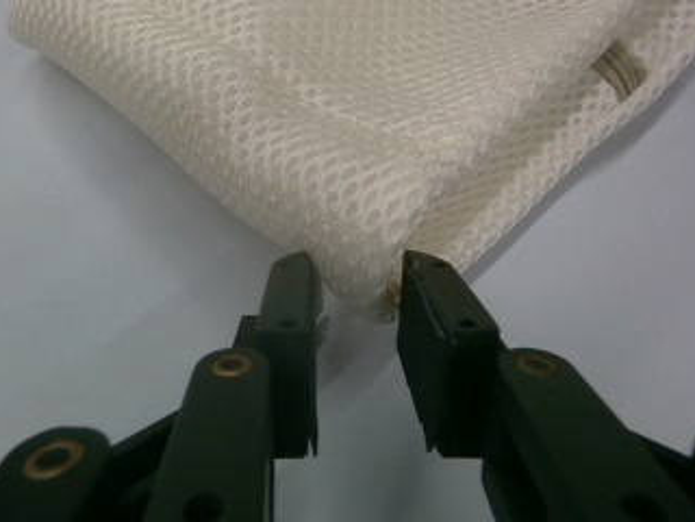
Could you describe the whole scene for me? A cream-colored mesh fabric item, folded over on itself, lies on a smooth pale gray or white surface. Two black gripper fingers with brass-colored rings at their joints reach in from the bottom, one on each side of the fabric's corner. A small tan detail with ridged lines shows on the fabric toward the upper right.
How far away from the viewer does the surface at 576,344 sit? 13.7 centimetres
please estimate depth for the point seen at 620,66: 16.2 centimetres
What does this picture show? A dark two-fingered gripper has its fingertips on either side of the corner of a folded cream-colored mesh fabric item lying on a plain pale surface.
